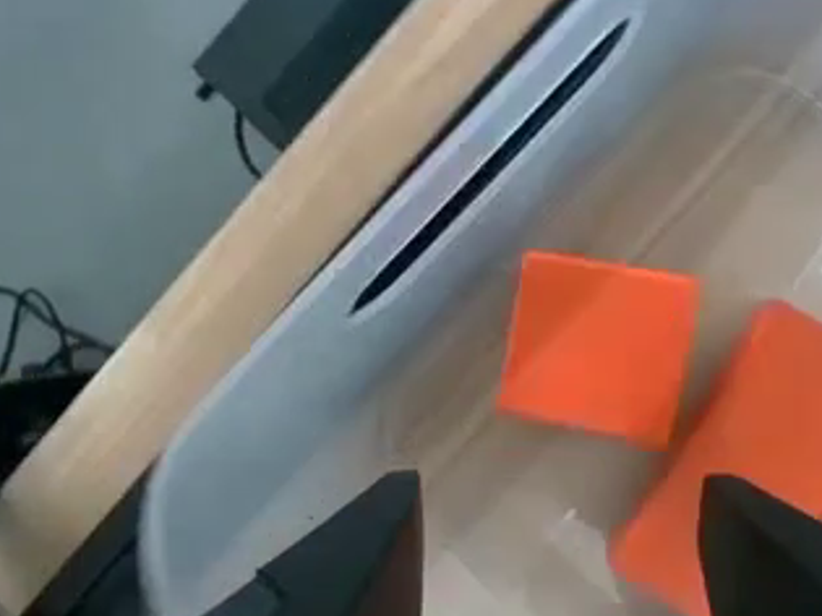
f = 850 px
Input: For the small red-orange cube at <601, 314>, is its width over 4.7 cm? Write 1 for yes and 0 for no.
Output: 0
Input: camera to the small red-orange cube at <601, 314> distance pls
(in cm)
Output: 14 cm
